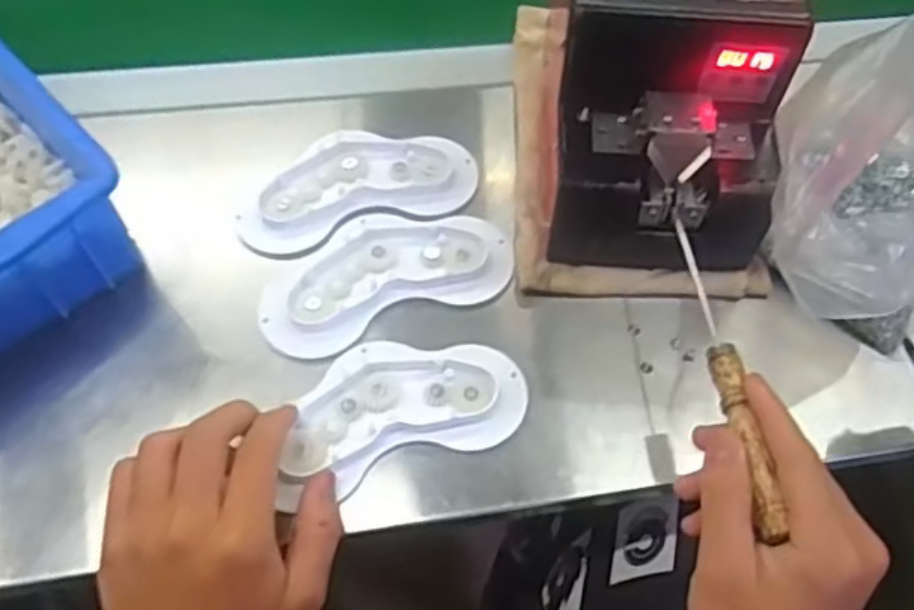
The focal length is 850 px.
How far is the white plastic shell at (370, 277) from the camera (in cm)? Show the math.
Opposite edges: (257, 321), (505, 235)
Real size ≈ 15.6 cm
Apparent size = √((505 - 257)² + (321 - 235)²) = 262 px
Depth = focal length × real size / apparent size = 850 × 15.6 / 262 = 50.6 cm
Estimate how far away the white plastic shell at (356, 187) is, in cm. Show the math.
Opposite edges: (235, 225), (475, 160)
Real size ≈ 15.7 cm
Apparent size = √((475 - 235)² + (225 - 160)²) = 249 px
Depth = focal length × real size / apparent size = 850 × 15.7 / 249 = 53.6 cm
